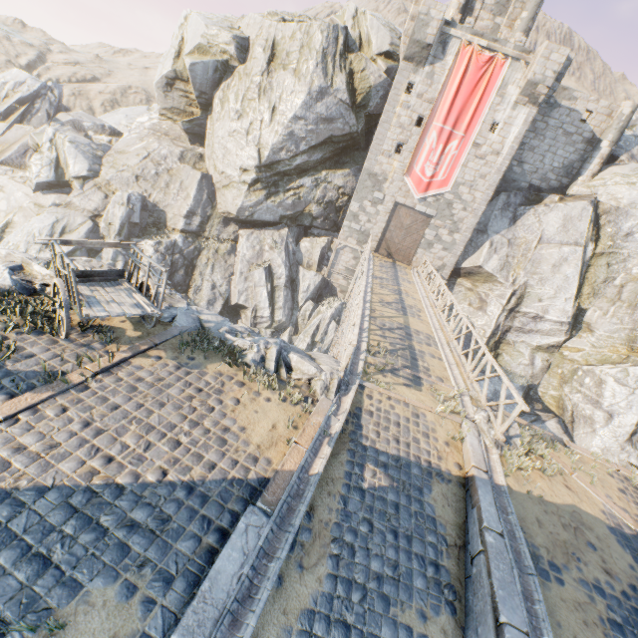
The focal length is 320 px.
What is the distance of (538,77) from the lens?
62.1ft

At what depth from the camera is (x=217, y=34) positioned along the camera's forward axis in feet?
79.4

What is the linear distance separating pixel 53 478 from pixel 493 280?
1015 inches

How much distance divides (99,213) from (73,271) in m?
23.3

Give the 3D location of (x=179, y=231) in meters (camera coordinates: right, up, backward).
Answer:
(-10.69, 6.70, -24.52)

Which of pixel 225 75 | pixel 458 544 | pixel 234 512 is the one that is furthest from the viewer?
pixel 225 75

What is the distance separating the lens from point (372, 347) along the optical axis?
10430 millimetres

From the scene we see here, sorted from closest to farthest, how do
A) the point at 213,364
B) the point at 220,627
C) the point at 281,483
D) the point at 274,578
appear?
the point at 220,627 < the point at 274,578 < the point at 281,483 < the point at 213,364

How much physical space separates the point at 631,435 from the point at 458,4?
95.6 ft

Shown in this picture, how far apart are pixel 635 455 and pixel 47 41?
86043 millimetres

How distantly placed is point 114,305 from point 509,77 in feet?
82.5

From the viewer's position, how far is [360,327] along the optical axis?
1142 cm

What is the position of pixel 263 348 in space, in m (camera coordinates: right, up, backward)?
(-1.38, -0.73, -7.93)

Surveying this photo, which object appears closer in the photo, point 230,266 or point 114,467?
point 114,467

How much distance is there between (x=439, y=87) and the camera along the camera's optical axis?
66.6 feet

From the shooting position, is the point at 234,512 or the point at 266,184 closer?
the point at 234,512

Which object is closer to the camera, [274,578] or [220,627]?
[220,627]

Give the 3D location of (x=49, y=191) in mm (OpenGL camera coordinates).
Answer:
(-20340, 9587, -24062)

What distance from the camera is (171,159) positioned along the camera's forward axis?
26.2 metres

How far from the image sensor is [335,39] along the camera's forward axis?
2172cm

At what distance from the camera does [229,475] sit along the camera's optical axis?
16.6ft

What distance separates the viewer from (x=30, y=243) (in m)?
21.2

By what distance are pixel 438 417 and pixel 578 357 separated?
17890 millimetres
